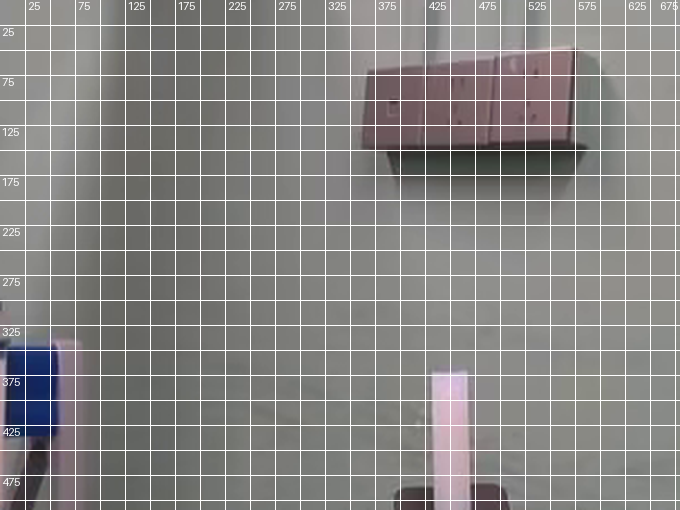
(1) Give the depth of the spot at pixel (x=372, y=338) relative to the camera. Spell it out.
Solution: Ninety-seven centimetres.
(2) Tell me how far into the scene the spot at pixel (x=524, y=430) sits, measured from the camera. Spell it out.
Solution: Eighty-two centimetres.
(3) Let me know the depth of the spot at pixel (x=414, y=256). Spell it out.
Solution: Ninety-four centimetres.
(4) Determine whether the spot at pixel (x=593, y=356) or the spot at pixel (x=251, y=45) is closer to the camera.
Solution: The spot at pixel (x=593, y=356).
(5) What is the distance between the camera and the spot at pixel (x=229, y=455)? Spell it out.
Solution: One hundred fifteen centimetres.
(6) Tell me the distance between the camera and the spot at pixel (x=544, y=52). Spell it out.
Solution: Seventy-eight centimetres.
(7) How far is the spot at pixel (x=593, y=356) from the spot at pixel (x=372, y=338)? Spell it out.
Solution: Twenty-seven centimetres.
